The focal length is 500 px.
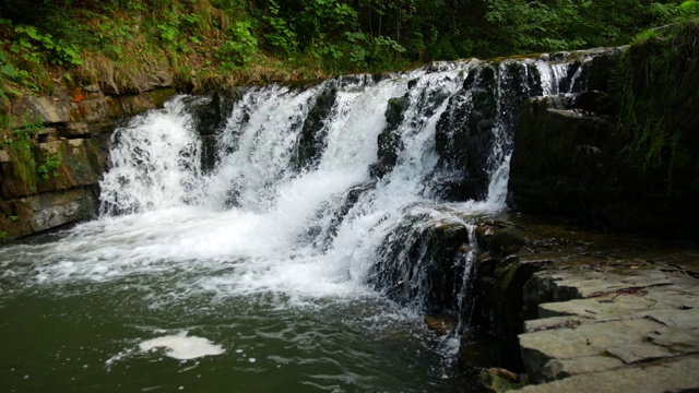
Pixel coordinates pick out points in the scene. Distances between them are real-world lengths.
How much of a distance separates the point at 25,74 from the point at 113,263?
4.58m

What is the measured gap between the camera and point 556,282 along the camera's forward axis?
3539 mm

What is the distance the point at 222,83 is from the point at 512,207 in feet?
27.8

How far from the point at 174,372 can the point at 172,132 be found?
7456 mm

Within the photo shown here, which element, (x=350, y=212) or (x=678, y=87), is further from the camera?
(x=350, y=212)

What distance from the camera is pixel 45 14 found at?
33.0 feet

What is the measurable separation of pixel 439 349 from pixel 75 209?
7.65 m

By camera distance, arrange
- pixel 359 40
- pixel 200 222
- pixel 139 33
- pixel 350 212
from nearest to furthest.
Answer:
pixel 350 212 < pixel 200 222 < pixel 139 33 < pixel 359 40

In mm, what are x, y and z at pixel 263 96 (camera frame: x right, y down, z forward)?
(-1847, -2153, 10742)

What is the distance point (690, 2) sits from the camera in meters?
4.11

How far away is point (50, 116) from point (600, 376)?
32.3 ft

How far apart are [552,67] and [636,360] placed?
558cm

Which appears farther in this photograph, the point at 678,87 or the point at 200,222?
the point at 200,222

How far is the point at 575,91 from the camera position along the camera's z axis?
6.73 meters

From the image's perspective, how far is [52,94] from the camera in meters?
9.38

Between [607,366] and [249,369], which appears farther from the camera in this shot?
[249,369]

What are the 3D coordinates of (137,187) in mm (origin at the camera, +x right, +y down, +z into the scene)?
(-4314, -189, 10125)

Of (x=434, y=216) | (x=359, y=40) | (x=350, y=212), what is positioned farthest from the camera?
(x=359, y=40)

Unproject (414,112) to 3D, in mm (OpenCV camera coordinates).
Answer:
(1083, -1393, 8312)

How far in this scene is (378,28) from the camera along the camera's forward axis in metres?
15.7

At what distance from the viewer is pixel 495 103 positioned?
7.05 m

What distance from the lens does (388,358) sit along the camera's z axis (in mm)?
4492

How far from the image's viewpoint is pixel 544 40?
1316cm
